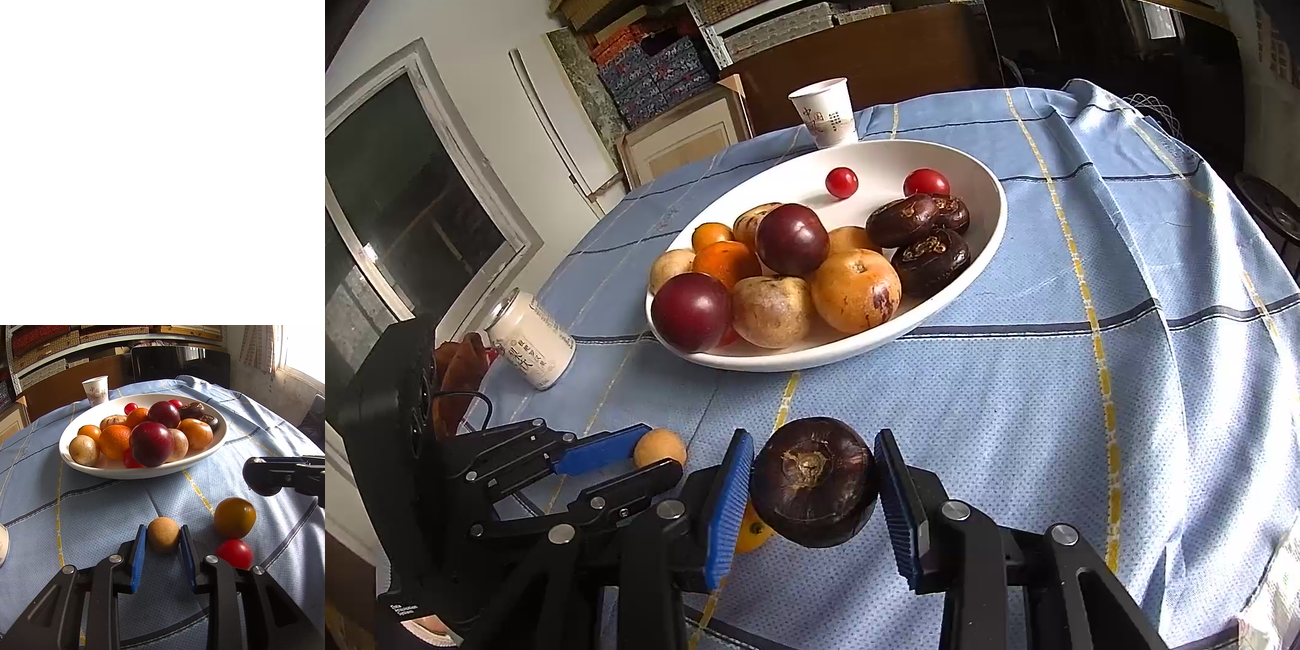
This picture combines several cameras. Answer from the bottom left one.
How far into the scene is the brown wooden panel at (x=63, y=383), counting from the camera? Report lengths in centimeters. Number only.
74.7
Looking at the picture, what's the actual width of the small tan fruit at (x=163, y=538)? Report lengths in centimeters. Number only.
2.4
